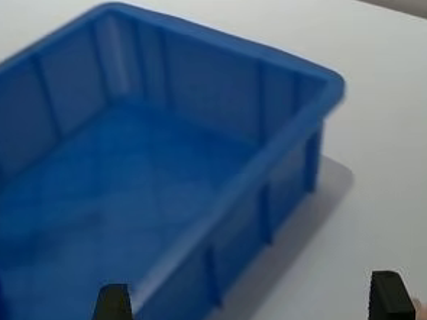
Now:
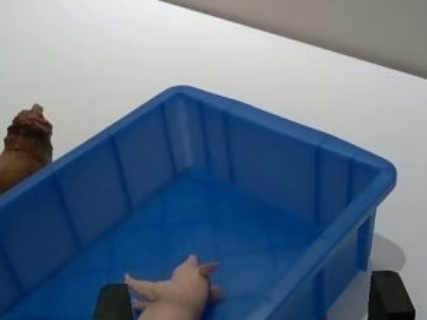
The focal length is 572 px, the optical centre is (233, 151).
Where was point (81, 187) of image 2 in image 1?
[1, 111]
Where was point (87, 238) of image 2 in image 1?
[11, 169]
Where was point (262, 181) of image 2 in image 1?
[202, 105]
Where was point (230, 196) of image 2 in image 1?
[169, 123]
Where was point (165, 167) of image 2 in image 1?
[97, 93]
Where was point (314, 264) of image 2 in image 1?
[259, 175]
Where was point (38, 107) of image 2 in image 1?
out of view
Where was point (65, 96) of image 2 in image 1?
out of view
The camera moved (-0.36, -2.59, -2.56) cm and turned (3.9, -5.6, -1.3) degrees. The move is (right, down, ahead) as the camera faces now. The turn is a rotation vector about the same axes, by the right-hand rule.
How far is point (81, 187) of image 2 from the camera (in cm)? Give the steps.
In image 1: (1, 111)
Lens distortion: small
With the camera's turn undone = (1, 111) rotated by (-3.9, 5.6, 1.3) degrees = (65, 146)
Disparity in y = 146 - 187 = -41 px
Pixels from centre = 146 - 151 = -5 px
Depth = (focal length * move down - pixels from centre * move ahead) / disparity = (572 * (-2.59) - (-5) * (-2.56)) / (-41) = (-1481.48 - 12.8) / (-41) = -1494.28 / (-41) = 36.4 cm
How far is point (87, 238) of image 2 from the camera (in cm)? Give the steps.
In image 1: (11, 169)
Lens distortion: small
With the camera's turn undone = (11, 169) rotated by (-3.9, 5.6, 1.3) degrees = (72, 203)
Disparity in y = 203 - 238 = -35 px
Pixels from centre = 203 - 151 = 52 px
Depth = (focal length * move down - pixels from centre * move ahead) / disparity = (572 * (-2.59) - 52 * (-2.56)) / (-35) = (-1481.48 - (-133.12)) / (-35) = -1348.36 / (-35) = 38.5 cm
